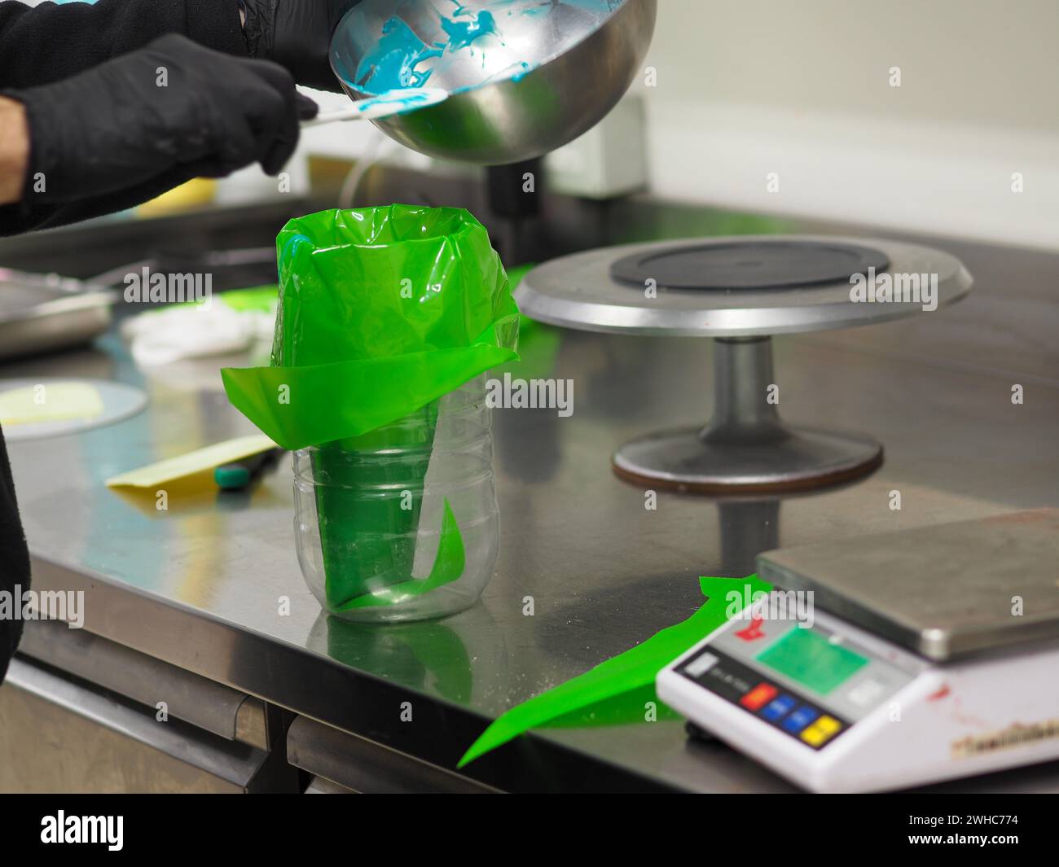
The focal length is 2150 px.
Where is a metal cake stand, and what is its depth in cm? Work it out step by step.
Position in the image: (741, 340)
Edge pixels: (522, 311), (967, 292)
Span in the image = √((967 − 522)² + (311 − 292)²) = 445 px
Real span ≈ 32.3 cm
Depth = focal length × real span ÷ span in the image = 2150 × 32.3 ÷ 445 = 156.1 cm
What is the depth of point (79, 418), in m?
1.806
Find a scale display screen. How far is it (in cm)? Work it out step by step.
Position in the image: (811, 659)
Edge pixels: (762, 651), (859, 669)
Span in the image = √((859 − 762)² + (669 − 651)²) = 99 px
Real span ≈ 5.1 cm
Depth = focal length × real span ÷ span in the image = 2150 × 5.1 ÷ 99 = 110.8 cm
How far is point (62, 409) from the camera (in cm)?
182.6
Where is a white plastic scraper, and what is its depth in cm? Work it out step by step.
Position in the image: (382, 106)
Edge pixels: (302, 123), (448, 92)
Span in the image = √((448 − 302)² + (123 − 92)²) = 149 px
Real span ≈ 8.8 cm
Depth = focal length × real span ÷ span in the image = 2150 × 8.8 ÷ 149 = 127.0 cm
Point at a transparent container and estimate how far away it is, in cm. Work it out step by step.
Position in the image: (402, 514)
Edge pixels: (327, 610), (484, 377)
Span in the image = √((484 − 327)² + (610 − 377)²) = 281 px
Real span ≈ 17.1 cm
Depth = focal length × real span ÷ span in the image = 2150 × 17.1 ÷ 281 = 130.8 cm
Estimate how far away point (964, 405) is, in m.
1.719
